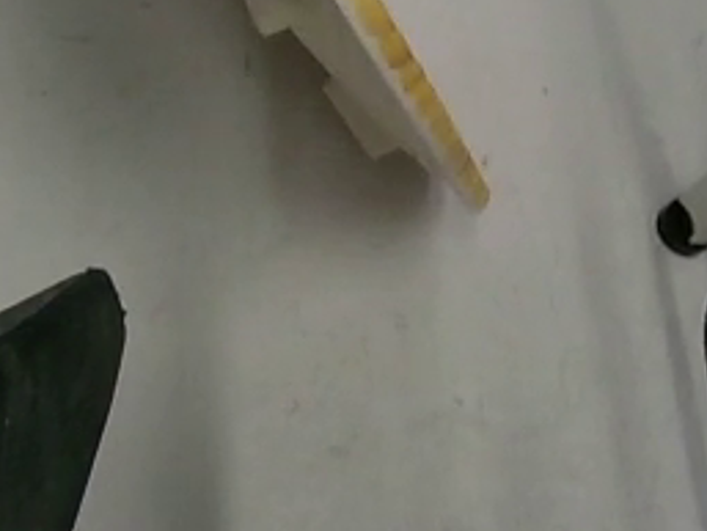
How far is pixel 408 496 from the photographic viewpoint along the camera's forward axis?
341 mm

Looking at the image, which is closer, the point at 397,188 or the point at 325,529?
the point at 325,529

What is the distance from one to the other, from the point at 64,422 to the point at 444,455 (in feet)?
0.751

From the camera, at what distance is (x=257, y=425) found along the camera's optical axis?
33.7cm

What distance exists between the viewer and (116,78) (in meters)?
0.374

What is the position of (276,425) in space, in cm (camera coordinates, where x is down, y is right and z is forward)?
(4.8, -2.3, 33.9)

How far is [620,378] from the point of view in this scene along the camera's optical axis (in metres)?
0.380

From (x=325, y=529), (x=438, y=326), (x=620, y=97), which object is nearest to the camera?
(x=325, y=529)

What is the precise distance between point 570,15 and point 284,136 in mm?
147

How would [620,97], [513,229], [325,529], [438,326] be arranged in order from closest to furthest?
[325,529], [438,326], [513,229], [620,97]

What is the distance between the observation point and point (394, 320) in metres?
0.365

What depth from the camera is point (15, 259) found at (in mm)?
338

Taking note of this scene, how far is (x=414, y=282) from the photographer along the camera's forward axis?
373 mm

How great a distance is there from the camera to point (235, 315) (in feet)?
1.149

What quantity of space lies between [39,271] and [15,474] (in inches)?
8.96

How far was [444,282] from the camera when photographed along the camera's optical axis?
37.6cm

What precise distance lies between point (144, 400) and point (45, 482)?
0.205m

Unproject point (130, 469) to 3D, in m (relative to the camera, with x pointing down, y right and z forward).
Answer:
(0.058, -0.063, 0.322)

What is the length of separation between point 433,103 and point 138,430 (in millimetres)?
136

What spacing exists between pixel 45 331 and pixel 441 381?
0.244 metres

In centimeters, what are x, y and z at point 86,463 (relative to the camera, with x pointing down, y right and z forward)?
(2.5, -3.4, 14.4)

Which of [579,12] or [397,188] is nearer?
[397,188]

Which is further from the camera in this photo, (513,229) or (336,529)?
(513,229)
